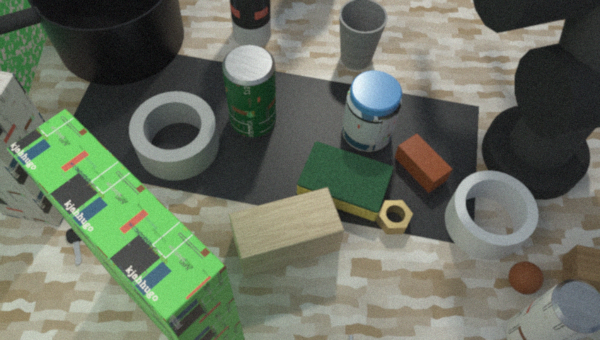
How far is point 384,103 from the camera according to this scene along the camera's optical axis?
68.0cm

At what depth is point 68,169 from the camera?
1.318 ft

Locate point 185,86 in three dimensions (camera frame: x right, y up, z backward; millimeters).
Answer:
(-170, 125, -809)

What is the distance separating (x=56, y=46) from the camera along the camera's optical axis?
76.8 cm

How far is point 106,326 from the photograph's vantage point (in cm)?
63.1

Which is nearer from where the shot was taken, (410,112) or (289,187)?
(289,187)

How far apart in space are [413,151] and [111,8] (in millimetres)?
535

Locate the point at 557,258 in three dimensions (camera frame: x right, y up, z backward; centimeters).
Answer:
(32.5, -11.1, -68.9)

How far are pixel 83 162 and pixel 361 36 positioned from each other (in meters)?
0.467

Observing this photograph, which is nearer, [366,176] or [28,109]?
[28,109]

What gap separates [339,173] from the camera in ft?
2.315

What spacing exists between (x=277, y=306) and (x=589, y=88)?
1.374ft

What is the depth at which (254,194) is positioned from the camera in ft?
2.368

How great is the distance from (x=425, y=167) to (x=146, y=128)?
0.374 meters

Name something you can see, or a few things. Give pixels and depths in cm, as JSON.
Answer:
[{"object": "cup", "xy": [359, 42], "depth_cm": 77.0}, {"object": "block", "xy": [286, 231], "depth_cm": 62.7}, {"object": "sponge", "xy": [346, 179], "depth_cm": 70.2}, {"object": "key", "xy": [76, 241], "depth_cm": 67.9}]

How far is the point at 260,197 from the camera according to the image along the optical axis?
0.720m

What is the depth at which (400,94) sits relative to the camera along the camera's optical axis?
688 mm
